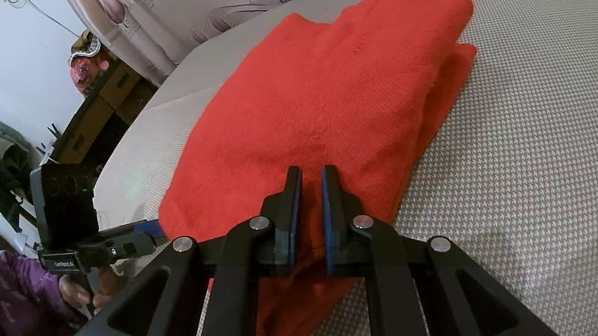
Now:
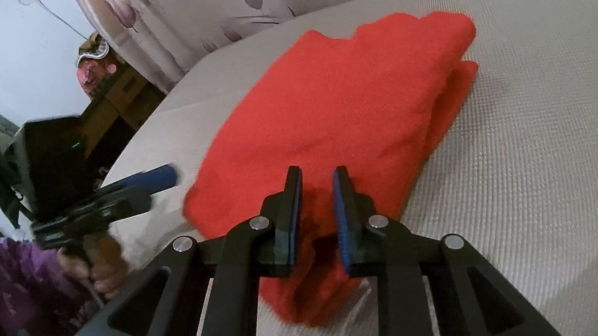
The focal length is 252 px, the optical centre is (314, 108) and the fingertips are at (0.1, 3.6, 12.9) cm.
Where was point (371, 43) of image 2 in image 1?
[357, 27]
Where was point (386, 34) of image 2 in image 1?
[372, 16]
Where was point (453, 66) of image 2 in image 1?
[448, 49]
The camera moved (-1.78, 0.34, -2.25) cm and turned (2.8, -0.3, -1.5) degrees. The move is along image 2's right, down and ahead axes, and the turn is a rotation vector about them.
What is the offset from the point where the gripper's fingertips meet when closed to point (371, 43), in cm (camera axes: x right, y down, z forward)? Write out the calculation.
In image 1: (357, 27)
Lens distortion: too large to triangulate
Depth by eye ≈ 21.2 cm
Right of the camera ≈ 5.0 cm
Down from the camera ≈ -5.7 cm
From the fingertips = (right, down, depth) - fingertips = (5.0, -5.7, 21.2) - (0.1, 3.6, 12.9) = (4.9, -9.3, 8.3) cm
If I closed now, would that point be between the fingertips? no
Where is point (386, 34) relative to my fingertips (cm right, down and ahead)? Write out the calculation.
In image 1: (372, 16)
Lens distortion: too large to triangulate
Depth by eye ≈ 20.8 cm
Right of the camera ≈ 6.3 cm
Down from the camera ≈ -6.4 cm
From the fingertips = (right, down, depth) - fingertips = (6.3, -6.4, 20.8) - (0.1, 3.6, 12.9) = (6.2, -10.0, 7.9) cm
If I closed now, would that point be between the fingertips? no
